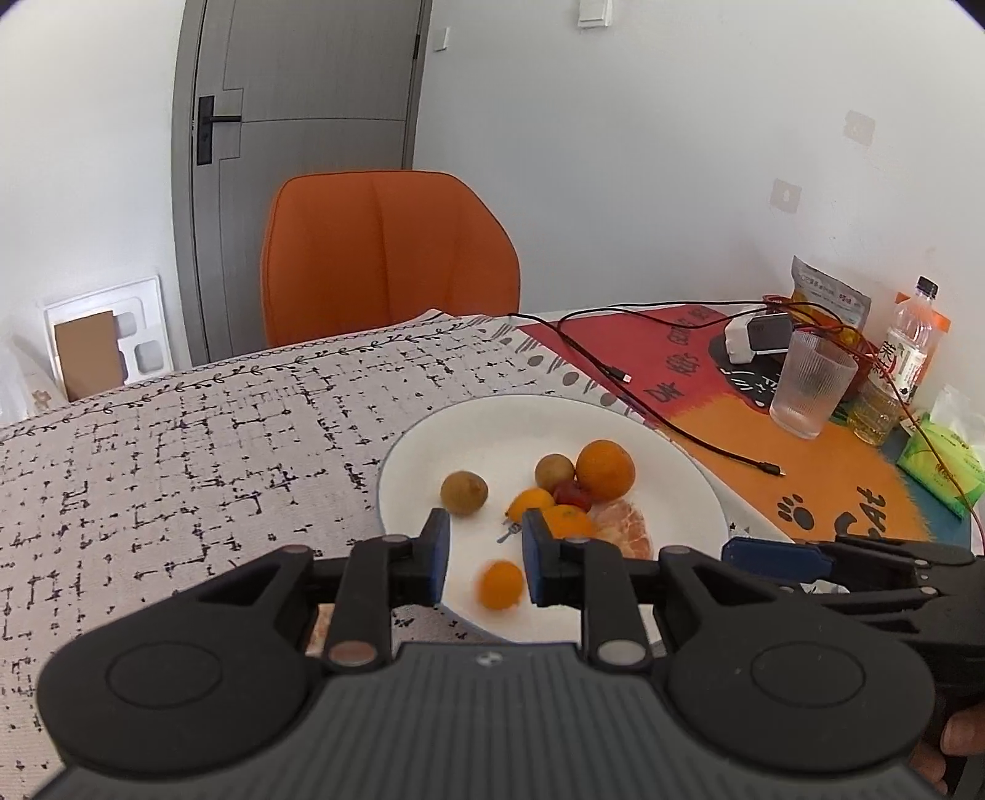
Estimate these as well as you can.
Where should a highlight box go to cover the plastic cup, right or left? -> right
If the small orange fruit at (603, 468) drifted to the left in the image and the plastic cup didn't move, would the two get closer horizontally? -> no
